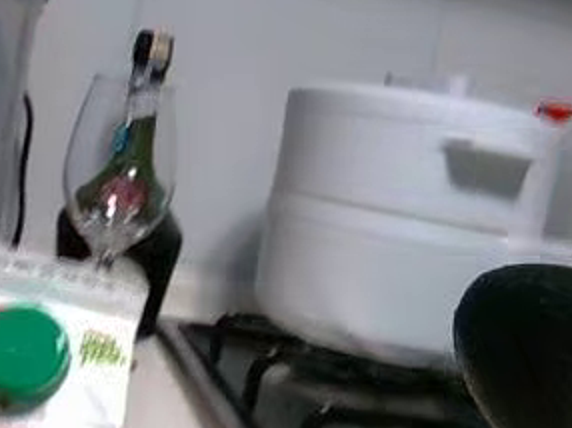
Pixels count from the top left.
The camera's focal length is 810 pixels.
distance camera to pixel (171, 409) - 0.475m
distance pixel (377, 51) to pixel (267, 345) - 0.303m
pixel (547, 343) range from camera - 0.089m
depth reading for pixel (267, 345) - 0.592m
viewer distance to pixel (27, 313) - 0.233m
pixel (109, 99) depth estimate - 0.545m
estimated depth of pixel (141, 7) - 0.671m
